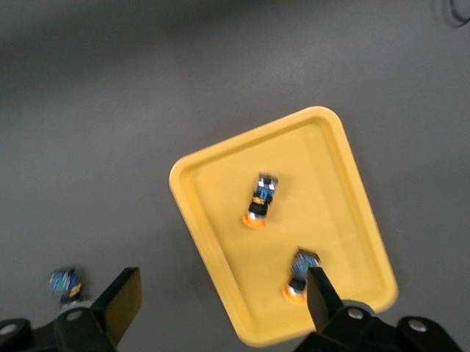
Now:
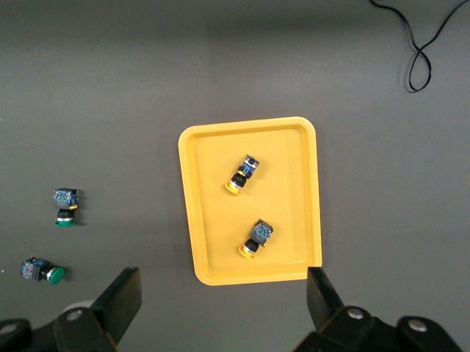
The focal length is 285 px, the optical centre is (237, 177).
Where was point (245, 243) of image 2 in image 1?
[289, 283]
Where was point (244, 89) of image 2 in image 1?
[232, 93]
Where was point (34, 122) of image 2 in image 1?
[5, 203]
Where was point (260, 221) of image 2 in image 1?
[299, 251]
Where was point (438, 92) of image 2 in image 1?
out of view
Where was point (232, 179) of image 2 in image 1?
[250, 209]
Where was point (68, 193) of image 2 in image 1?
[65, 275]
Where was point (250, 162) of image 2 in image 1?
[266, 182]
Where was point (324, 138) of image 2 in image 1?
[354, 124]
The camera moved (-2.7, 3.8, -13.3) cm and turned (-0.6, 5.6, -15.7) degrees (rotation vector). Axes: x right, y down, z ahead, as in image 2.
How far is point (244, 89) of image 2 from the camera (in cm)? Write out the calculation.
In image 1: (232, 93)
Lens distortion: small
With the camera's turn undone = (232, 93) rotated by (0.6, -5.6, 15.7) degrees = (228, 88)
Shift in x = 228 - 244 = -16 px
Pixels from centre = 228 - 237 = -9 px
Depth = (focal length * move right - pixels from centre * move ahead) / shift = (285 * (-2.7) - (-9) * (-13.3)) / (-16) = (-769.5 - 119.7) / (-16) = -889.2 / (-16) = 55.6 cm
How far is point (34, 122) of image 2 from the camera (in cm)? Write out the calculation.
In image 1: (5, 203)
Lens distortion: small
With the camera's turn undone = (5, 203) rotated by (0.6, -5.6, 15.7) degrees = (-43, 129)
Shift in x = -43 - 34 = -77 px
Pixels from centre = -43 - 237 = -280 px
Depth = (focal length * move right - pixels from centre * move ahead) / shift = (285 * (-2.7) - (-280) * (-13.3)) / (-77) = (-769.5 - 3724) / (-77) = -4493.5 / (-77) = 58.4 cm
